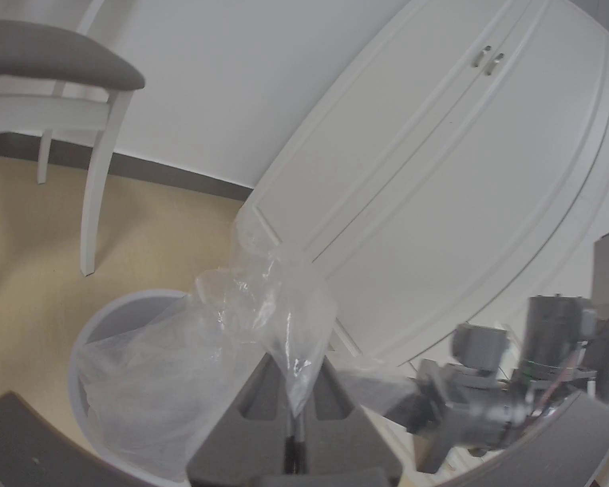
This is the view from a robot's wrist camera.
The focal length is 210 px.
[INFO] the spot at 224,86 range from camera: 590 mm
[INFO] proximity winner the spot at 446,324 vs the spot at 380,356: the spot at 446,324
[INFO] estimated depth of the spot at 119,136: 482 mm
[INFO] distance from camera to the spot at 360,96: 570 mm
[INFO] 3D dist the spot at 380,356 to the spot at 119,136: 1076 mm
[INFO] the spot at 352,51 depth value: 722 mm
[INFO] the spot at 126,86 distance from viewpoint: 154 mm
